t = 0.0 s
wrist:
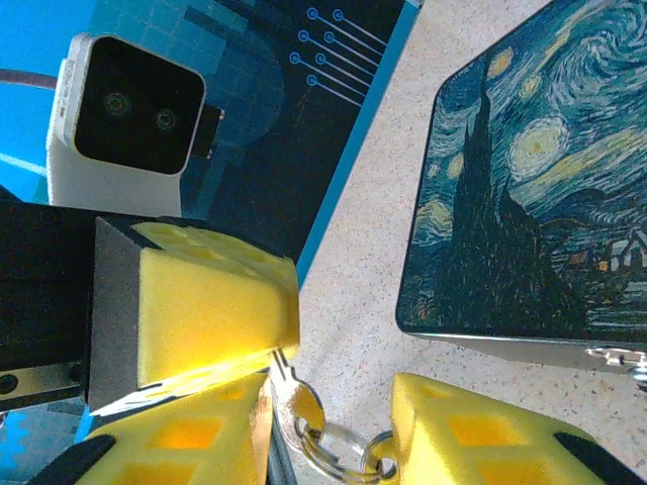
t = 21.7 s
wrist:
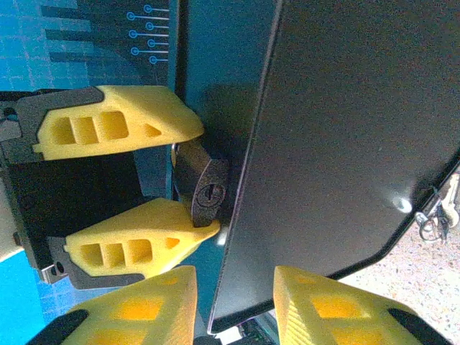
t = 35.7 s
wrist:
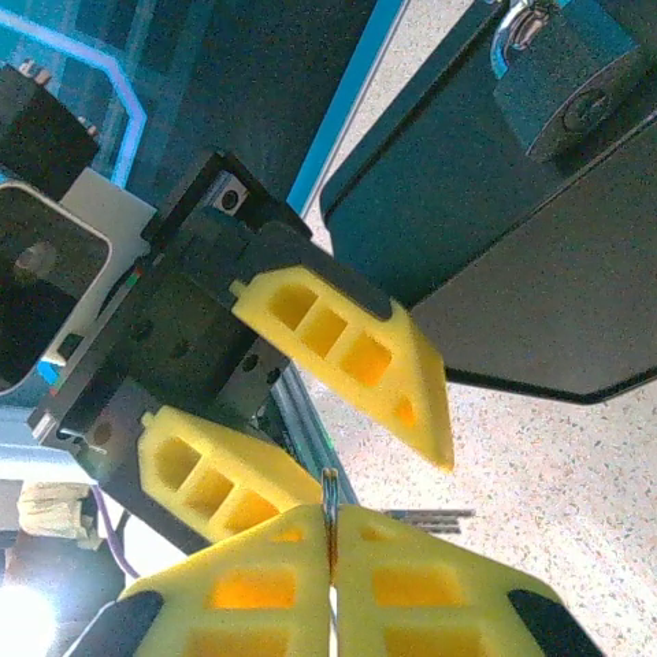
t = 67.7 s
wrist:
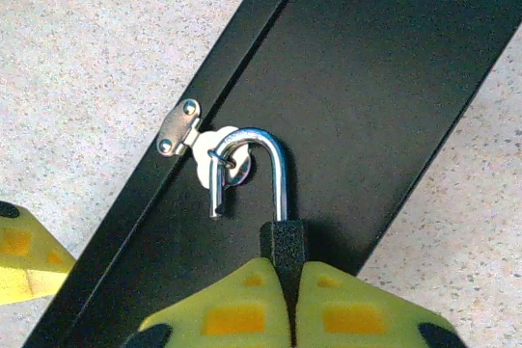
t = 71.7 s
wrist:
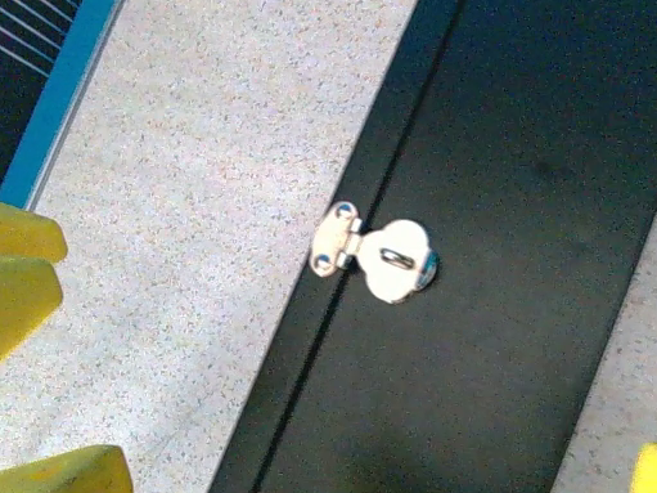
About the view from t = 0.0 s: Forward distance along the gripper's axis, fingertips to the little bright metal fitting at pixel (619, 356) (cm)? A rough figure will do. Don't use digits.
three centimetres
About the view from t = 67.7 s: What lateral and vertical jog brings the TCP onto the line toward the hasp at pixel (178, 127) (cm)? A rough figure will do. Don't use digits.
four centimetres left, two centimetres up
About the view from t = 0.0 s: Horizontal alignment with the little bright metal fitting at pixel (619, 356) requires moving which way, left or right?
right
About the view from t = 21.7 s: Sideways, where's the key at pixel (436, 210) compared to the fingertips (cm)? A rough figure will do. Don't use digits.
fifteen centimetres right
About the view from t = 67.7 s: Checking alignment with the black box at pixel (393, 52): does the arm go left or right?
right
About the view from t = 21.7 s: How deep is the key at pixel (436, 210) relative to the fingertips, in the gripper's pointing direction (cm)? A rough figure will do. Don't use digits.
eleven centimetres
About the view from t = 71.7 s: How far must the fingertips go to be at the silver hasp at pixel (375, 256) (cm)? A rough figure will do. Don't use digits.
seven centimetres
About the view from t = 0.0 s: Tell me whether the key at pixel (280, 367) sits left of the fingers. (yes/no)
yes
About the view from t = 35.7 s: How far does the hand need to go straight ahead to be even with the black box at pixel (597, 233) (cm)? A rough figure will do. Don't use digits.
eight centimetres
